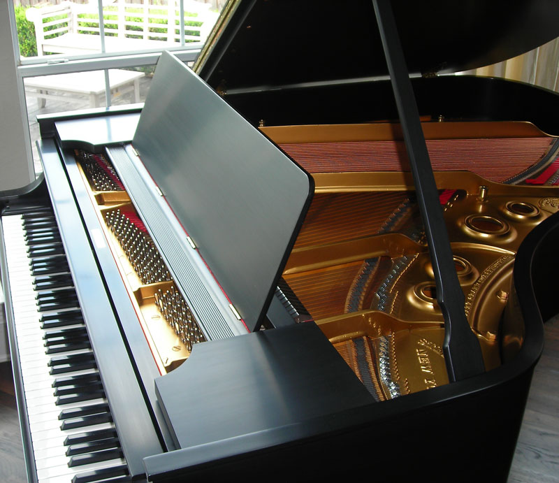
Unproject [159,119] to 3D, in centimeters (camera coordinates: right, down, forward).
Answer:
(-45, -46, 233)

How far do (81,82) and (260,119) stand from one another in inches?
88.2

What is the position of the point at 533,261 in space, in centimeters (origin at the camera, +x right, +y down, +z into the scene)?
(82, 6, 200)

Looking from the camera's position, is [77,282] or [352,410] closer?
[352,410]

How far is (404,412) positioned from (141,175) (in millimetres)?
1416

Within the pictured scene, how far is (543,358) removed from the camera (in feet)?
7.37

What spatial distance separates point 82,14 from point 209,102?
3.01 metres

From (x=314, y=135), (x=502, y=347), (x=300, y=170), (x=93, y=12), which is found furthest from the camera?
(x=93, y=12)

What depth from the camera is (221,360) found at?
1.37 metres

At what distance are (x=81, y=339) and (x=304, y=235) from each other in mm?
852

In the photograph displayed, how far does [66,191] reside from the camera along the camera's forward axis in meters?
2.28

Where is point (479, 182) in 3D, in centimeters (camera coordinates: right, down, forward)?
(82, -24, 253)

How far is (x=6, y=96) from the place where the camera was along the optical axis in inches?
159

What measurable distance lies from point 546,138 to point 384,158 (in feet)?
2.98

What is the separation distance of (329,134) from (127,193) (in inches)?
38.3

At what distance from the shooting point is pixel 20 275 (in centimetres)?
207

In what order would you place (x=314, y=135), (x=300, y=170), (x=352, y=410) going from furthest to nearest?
1. (x=314, y=135)
2. (x=300, y=170)
3. (x=352, y=410)

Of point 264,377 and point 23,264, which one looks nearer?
point 264,377

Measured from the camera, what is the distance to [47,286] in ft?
6.54

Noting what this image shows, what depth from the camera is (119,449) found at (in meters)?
1.36

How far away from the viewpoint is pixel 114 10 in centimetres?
458

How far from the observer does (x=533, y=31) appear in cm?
274

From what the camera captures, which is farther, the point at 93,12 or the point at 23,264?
the point at 93,12
